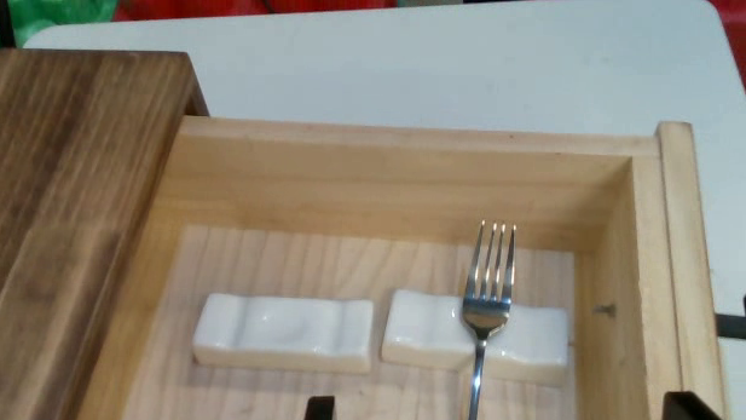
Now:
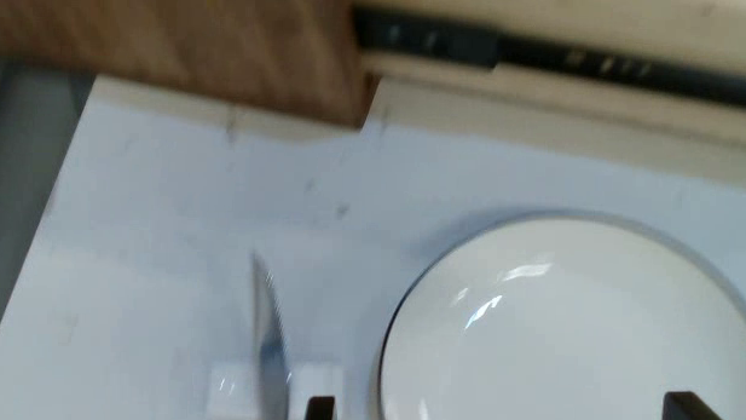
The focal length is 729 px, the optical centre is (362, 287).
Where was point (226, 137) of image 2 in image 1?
out of view
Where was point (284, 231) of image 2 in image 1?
out of view
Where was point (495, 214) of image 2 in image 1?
out of view
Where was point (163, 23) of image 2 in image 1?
out of view
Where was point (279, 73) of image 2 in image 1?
out of view
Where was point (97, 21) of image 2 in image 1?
out of view
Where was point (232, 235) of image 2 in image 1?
out of view
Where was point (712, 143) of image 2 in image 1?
out of view
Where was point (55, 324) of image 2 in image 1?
out of view
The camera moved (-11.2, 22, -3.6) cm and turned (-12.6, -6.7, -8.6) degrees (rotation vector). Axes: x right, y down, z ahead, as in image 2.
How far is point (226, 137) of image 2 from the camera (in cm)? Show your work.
In image 1: out of view, so can't triangulate
Depth by eye ≈ 46.0 cm
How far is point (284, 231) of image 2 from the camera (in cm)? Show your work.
In image 1: out of view, so can't triangulate
Depth by eye ≈ 43.0 cm
